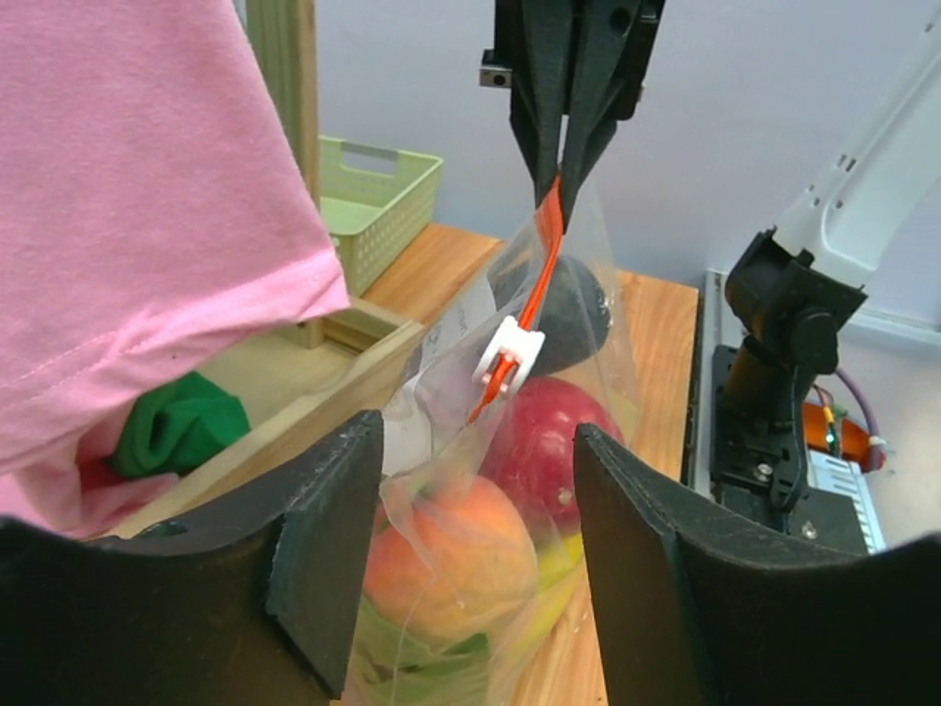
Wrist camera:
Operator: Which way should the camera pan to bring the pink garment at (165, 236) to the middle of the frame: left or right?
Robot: left
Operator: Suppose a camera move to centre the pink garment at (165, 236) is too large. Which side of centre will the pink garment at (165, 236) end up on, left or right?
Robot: right
